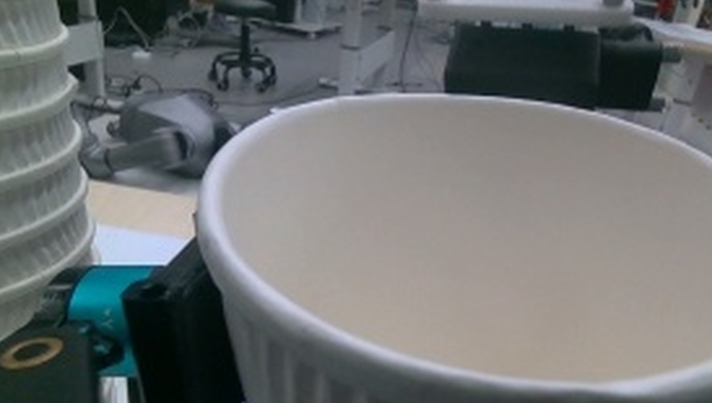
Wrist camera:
Input: At what distance from the camera does the surface at 149,258 appear, in metres?
Output: 0.50 meters
Input: Let me know how far beyond the surface at 627,42 the surface at 190,131 sits along the viewing direction. Report lengths in metres.
Output: 1.74 meters
Input: Please compare the surface at 307,19 and the surface at 185,24 and say which is nearer to the camera.
Output: the surface at 185,24
Input: For this image, determine the depth of the surface at 141,141. Report lengths in metres.
Output: 1.83 meters
